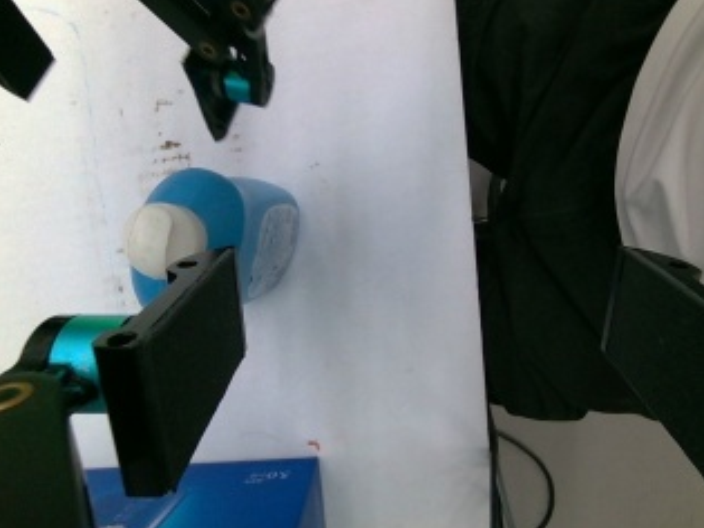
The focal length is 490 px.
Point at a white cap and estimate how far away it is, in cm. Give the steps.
Pixel: (166, 236)
Endpoints: (130, 259), (194, 213)
Apparent size = sqrt((194 - 130)^2 + (259 - 213)^2) = 79 px
Physical size ≈ 3.2 cm
Depth = focal length * physical size / apparent size = 490 * 3.2 / 79 = 19.8 cm
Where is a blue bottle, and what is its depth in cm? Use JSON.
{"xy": [208, 211], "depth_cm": 22.3}
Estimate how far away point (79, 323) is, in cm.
7.8
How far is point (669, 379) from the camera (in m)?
0.087
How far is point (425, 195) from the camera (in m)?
0.394
